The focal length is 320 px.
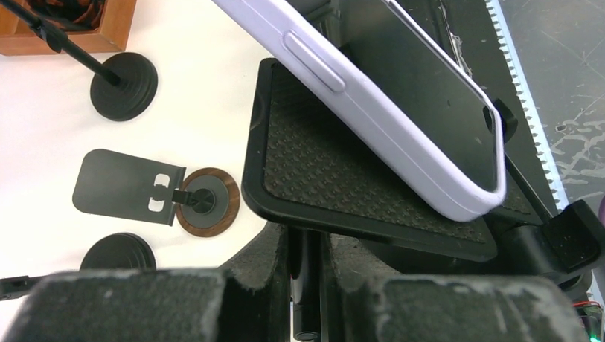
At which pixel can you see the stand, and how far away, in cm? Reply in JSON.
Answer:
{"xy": [326, 169], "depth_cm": 7.6}

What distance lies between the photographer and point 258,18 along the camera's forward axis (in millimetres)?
72

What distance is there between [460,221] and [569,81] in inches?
15.76

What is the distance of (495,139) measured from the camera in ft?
0.319

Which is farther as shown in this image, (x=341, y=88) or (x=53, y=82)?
(x=53, y=82)

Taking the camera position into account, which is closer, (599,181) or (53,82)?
(599,181)

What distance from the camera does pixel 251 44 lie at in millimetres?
475

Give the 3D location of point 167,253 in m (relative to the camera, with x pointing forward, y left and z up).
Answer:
(0.436, 0.182, -0.112)

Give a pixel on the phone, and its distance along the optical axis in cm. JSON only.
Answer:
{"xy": [415, 94], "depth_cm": 8.3}

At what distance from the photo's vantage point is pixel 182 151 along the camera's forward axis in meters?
0.465

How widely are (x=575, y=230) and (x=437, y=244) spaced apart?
4.6 cm

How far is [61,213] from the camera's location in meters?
0.494

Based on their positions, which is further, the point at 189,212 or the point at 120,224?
the point at 120,224

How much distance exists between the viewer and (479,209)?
0.075 metres

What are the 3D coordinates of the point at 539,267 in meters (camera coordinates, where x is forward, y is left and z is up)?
(0.088, -0.067, -0.027)

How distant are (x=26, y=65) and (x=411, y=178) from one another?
0.746 m

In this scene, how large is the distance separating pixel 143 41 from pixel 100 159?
0.280m

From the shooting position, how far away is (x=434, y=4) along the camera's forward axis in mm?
417

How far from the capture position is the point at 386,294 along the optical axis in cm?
3.4
